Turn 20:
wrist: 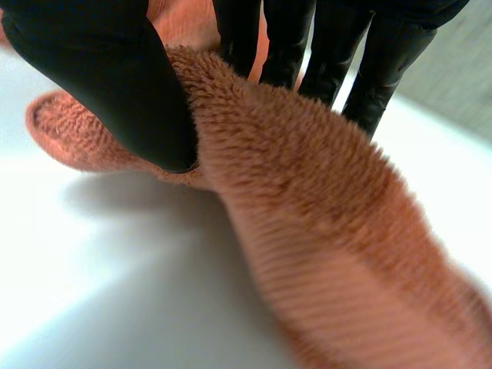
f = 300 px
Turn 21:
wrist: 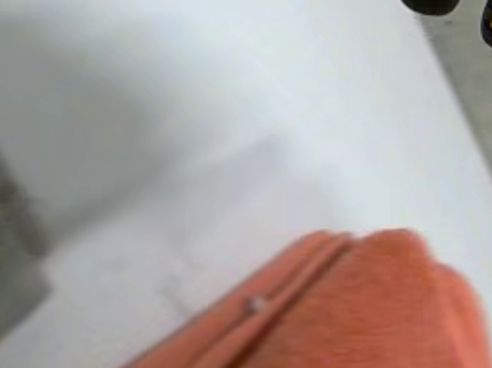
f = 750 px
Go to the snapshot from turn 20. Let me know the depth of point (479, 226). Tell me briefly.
Depth: 242 millimeters.
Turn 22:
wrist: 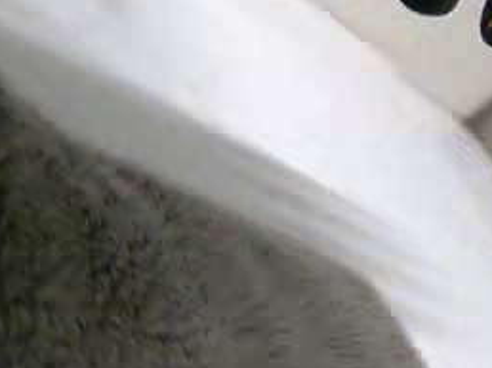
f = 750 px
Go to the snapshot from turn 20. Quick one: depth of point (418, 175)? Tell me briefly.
Looks like 281 millimeters.
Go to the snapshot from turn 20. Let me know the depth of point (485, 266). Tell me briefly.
Estimated at 200 millimeters.
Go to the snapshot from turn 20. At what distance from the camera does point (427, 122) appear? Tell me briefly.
Its depth is about 455 millimeters.
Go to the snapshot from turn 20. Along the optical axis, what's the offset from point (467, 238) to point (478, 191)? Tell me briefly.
80 millimeters more distance.
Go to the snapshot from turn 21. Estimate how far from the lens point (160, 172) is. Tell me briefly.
It's roughly 265 millimeters from the lens.
